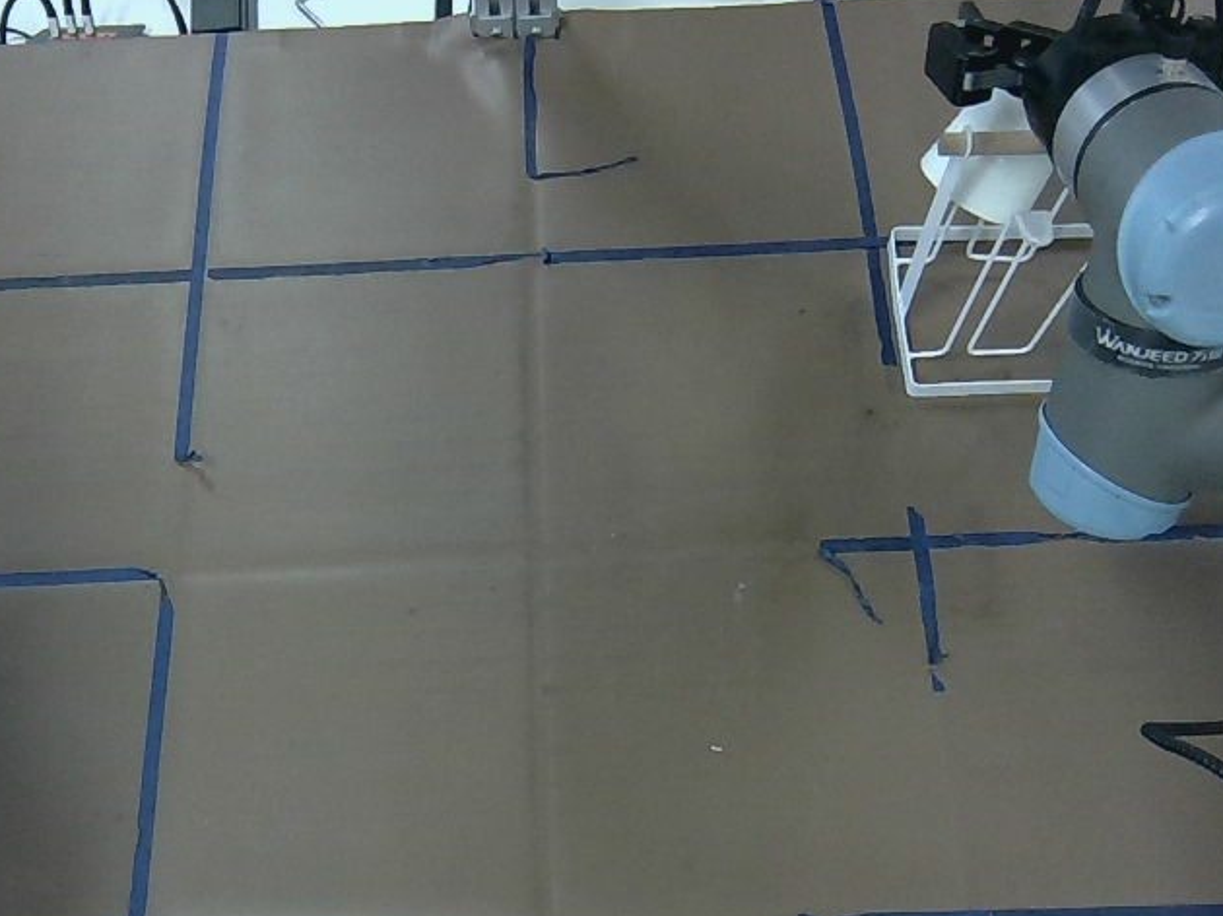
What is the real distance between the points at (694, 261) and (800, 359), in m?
0.11
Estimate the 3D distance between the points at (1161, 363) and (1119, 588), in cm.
30.0
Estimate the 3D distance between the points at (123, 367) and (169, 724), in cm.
27.4
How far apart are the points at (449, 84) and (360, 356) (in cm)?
25.4
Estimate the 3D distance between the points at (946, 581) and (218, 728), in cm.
46.9
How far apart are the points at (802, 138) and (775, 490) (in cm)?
29.7
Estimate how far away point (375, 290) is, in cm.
98.2
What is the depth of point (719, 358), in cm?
94.0
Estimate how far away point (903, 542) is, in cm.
87.5
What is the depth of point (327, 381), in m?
0.95
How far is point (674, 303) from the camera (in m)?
0.96
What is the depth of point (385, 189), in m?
1.02
